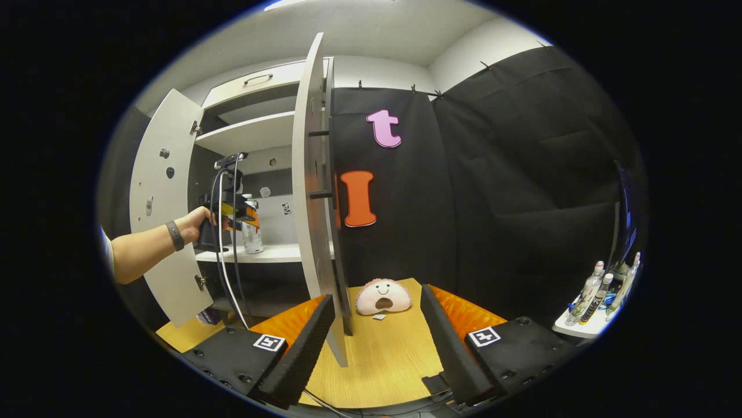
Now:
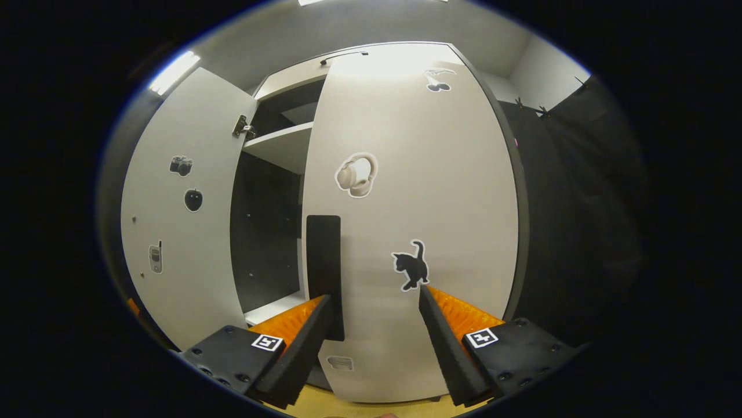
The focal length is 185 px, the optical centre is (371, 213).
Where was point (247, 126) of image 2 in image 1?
[197, 127]
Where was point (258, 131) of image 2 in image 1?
[203, 130]
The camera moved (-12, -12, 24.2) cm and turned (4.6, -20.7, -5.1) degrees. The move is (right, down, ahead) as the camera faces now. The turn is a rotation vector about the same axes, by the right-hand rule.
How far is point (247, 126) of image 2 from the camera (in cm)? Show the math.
Same point in image 1: (197, 127)
Lens distortion: too large to triangulate
Estimated depth ~ 28.8 cm
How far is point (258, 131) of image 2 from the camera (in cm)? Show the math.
Same point in image 1: (203, 130)
Lens distortion: too large to triangulate
Estimated depth ~ 32.9 cm
